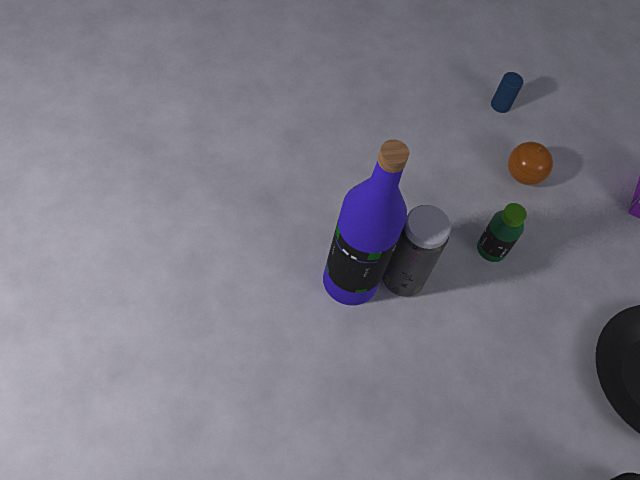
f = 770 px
the depth at the jar located at (417, 250)? (Unit: mm) Digits only. 927
Tell me the distance between the bottle located at (502, 233) and the cylinder located at (507, 92). (Unit: mm) Digits only. 272
Camera-to-spot at pixel (626, 330) range? (Unit: mm) Digits only. 1045
how far away is the jar located at (417, 250) from the spot at pixel (520, 215)
(Unit: mm) Digits only. 174
Is the bottle located at (502, 233) more than 600mm from where the picture was taken? Reply YES or NO. YES.
